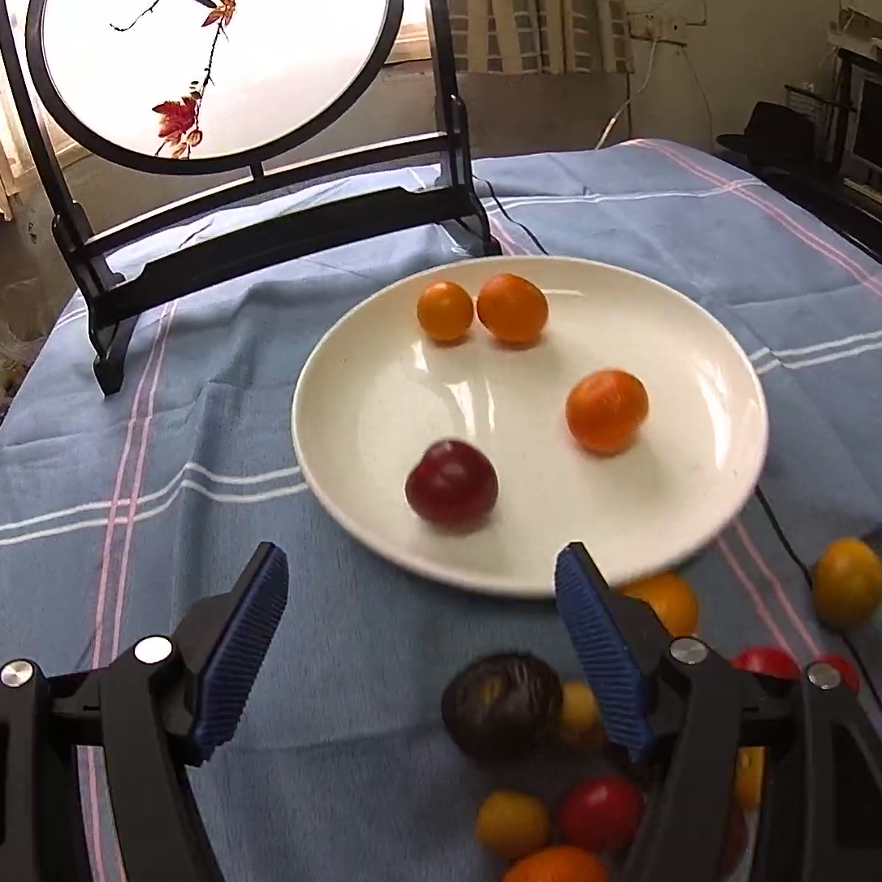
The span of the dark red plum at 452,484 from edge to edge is 3.8 centimeters.
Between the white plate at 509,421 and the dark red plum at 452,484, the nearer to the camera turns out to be the dark red plum.
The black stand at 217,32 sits 26.5 centimeters from the camera.
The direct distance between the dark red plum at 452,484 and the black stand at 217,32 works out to 36.6 centimeters.
